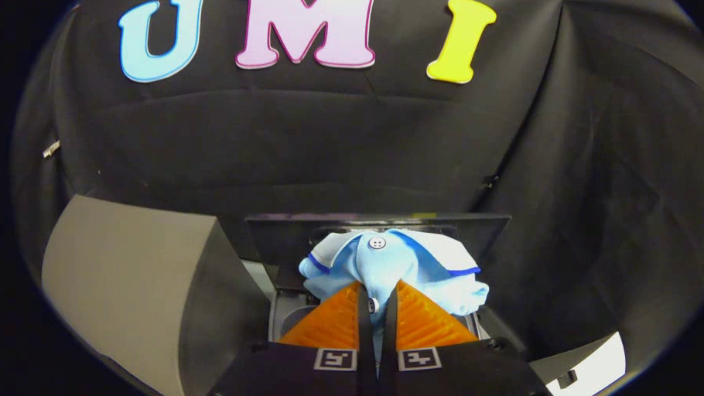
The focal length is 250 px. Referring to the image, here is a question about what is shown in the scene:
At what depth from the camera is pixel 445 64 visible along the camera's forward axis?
20.62 inches

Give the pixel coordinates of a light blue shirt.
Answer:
[394,265]

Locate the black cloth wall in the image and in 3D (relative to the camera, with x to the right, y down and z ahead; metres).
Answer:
(344, 138), at (-0.023, -0.193, 0.687)

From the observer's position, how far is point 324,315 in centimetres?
10.8

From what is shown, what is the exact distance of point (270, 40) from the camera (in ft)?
1.487

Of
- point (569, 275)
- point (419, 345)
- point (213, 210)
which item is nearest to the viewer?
point (419, 345)

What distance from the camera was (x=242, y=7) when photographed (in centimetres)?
36.6

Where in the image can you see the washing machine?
[286,308]

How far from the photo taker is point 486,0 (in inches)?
14.04

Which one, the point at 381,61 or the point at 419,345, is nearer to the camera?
the point at 419,345

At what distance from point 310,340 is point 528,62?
852 millimetres

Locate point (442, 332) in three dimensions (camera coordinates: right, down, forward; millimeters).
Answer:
(35, 67, 85)

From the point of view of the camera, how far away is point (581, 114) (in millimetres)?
451

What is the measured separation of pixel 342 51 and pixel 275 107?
0.794 feet

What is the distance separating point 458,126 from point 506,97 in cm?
19.5

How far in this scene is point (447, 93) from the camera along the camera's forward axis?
0.592 meters

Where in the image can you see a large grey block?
[135,292]

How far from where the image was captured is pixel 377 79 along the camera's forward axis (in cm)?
55.8

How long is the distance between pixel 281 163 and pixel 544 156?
0.848 meters

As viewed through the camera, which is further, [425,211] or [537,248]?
[425,211]

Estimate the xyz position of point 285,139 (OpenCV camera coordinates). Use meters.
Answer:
(-0.192, -0.185, 0.675)
